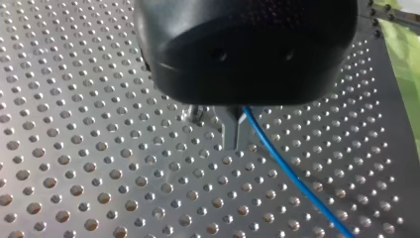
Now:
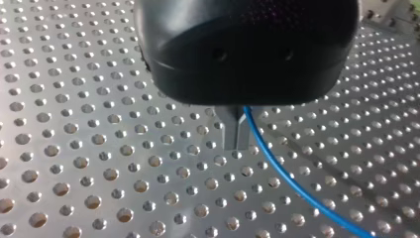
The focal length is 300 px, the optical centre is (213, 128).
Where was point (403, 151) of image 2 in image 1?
[379, 151]
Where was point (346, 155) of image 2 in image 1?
[329, 161]
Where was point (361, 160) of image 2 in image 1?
[343, 164]
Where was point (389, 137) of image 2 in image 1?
[366, 139]
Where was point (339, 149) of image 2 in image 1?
[323, 155]
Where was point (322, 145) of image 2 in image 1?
[308, 154]
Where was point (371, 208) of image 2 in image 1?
[354, 207]
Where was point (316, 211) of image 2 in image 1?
[307, 215]
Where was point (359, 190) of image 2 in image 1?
[342, 192]
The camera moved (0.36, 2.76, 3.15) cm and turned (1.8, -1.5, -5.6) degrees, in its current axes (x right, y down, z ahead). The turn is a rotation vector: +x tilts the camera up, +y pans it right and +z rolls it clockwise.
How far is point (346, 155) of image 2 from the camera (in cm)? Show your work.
Match in image 1: (329, 161)
Lens distortion: small
With the camera's turn undone = (329, 161) rotated by (-1.8, 1.5, 5.6) degrees = (334, 183)
Disparity in y = 183 - 155 = 28 px
Pixels from centre = 183 - 128 = 55 px
Depth = (focal length · move down - pixels from centre · move ahead) / disparity = (300 · 2.76 - 55 · 3.15) / 28 = (828 - 173.25) / 28 = 654.75 / 28 = 23.4 cm
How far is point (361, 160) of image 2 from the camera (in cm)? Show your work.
Match in image 1: (343, 164)
Lens distortion: small
With the camera's turn undone = (343, 164) rotated by (-1.8, 1.5, 5.6) degrees = (348, 187)
Disparity in y = 187 - 160 = 27 px
Pixels from centre = 187 - 128 = 59 px
Depth = (focal length · move down - pixels from centre · move ahead) / disparity = (300 · 2.76 - 59 · 3.15) / 27 = (828 - 185.85) / 27 = 642.15 / 27 = 23.8 cm
